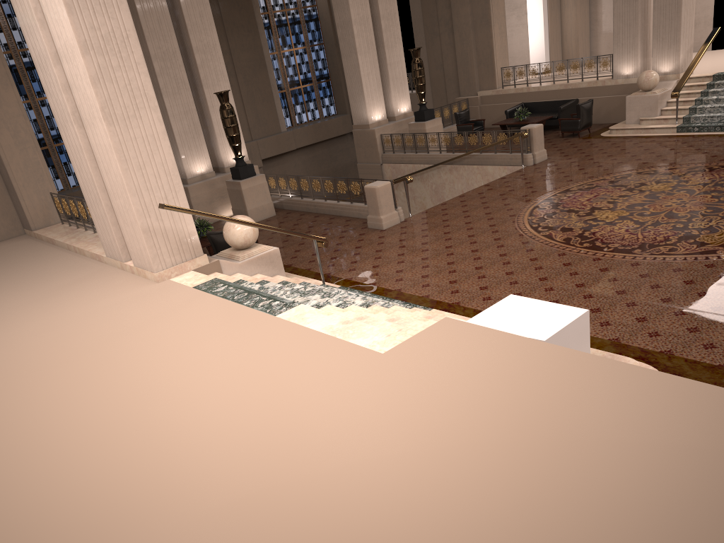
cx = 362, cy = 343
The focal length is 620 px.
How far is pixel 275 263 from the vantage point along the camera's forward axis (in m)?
8.91

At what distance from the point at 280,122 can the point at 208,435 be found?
21.1m

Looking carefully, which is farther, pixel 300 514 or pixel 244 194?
pixel 244 194

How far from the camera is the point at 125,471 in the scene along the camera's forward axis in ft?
13.5

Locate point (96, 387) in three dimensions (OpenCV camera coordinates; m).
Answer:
(-2.30, 0.38, 5.40)

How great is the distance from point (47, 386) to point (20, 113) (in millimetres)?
8168

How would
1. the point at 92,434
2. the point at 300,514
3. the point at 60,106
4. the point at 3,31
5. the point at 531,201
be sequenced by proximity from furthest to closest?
the point at 3,31 → the point at 531,201 → the point at 60,106 → the point at 92,434 → the point at 300,514

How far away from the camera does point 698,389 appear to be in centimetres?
380

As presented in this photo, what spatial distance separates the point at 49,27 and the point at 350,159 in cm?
1979

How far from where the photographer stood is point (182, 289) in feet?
24.4

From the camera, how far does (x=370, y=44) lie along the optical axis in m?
17.0

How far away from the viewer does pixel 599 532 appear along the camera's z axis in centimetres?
294

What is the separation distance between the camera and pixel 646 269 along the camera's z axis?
312 inches

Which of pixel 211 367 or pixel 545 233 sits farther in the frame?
pixel 545 233

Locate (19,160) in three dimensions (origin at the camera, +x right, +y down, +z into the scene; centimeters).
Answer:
(-636, -340, 1157)

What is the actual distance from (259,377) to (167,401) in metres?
0.74

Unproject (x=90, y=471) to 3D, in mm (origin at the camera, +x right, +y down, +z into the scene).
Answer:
(-1834, 870, 4203)

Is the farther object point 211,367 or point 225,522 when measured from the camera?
point 211,367

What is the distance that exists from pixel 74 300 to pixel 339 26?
41.0ft

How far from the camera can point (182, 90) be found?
1395 centimetres

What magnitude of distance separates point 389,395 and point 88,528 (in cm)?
208

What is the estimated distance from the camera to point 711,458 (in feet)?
10.7

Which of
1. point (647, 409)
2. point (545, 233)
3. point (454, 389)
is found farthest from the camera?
point (545, 233)
